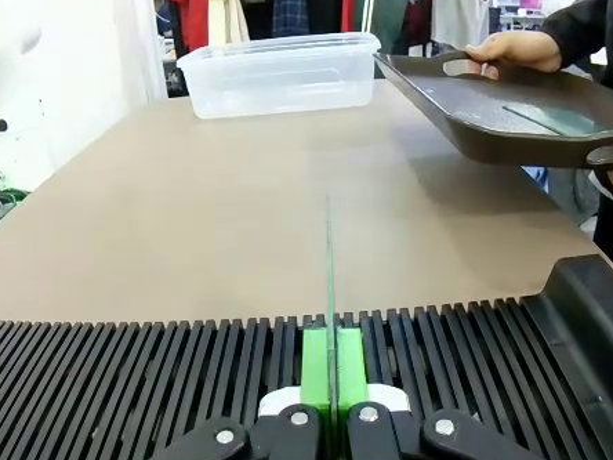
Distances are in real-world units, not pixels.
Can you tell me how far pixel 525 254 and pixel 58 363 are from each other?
1.047 ft

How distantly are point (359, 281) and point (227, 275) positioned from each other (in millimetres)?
94

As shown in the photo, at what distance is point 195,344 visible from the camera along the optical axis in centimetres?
26.5

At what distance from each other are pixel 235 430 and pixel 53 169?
99.8cm

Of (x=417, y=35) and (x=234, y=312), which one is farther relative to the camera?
(x=417, y=35)

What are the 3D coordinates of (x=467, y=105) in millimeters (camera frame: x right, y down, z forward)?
(168, -130, 493)

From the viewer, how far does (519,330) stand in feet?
0.825

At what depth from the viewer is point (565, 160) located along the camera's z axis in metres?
0.307

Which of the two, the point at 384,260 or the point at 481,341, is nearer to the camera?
the point at 481,341

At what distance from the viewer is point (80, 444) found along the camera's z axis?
20.4 cm

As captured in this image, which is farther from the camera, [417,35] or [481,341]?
[417,35]

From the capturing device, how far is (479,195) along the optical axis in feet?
1.453

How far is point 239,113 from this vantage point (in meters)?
0.787

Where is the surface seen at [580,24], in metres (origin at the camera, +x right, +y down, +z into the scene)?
(0.377, -0.284, 0.576)

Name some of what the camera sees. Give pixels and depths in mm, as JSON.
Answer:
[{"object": "box", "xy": [282, 73], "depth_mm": 738}, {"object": "black rack", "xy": [91, 388], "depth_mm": 237}]

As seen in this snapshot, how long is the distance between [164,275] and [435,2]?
304.9 cm

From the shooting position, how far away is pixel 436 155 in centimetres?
55.1

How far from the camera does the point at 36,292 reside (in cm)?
34.5
